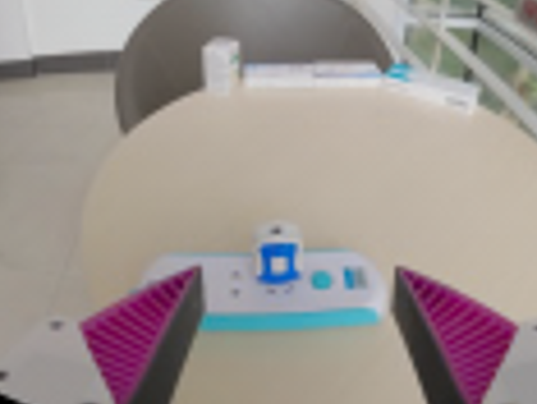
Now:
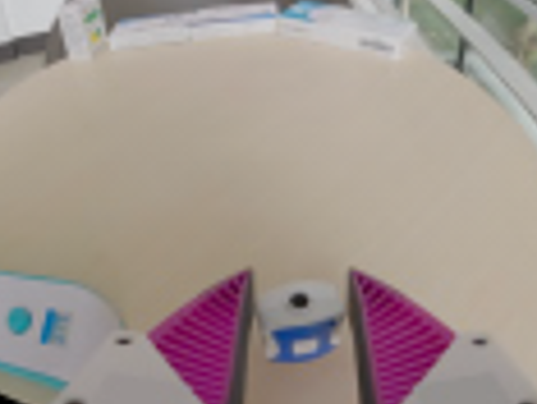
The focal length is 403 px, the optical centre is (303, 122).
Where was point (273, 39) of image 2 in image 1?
[377, 93]
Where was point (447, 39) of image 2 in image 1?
hidden
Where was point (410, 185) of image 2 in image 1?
[503, 192]
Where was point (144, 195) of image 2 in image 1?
[346, 198]
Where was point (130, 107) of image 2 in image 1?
[297, 137]
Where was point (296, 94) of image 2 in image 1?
[415, 135]
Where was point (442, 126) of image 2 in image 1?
[510, 158]
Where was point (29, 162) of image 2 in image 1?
[225, 175]
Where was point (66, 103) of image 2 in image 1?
[232, 130]
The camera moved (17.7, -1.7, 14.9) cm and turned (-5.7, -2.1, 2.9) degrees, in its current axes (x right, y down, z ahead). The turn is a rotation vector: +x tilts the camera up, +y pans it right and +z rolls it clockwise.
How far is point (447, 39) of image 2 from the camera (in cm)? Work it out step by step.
Same point in image 1: hidden, so can't triangulate
Estimated depth: about 275.7 cm
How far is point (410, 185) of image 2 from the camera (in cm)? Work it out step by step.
Same point in image 1: (503, 192)
Lens distortion: too large to triangulate
Estimated depth: about 27.4 cm
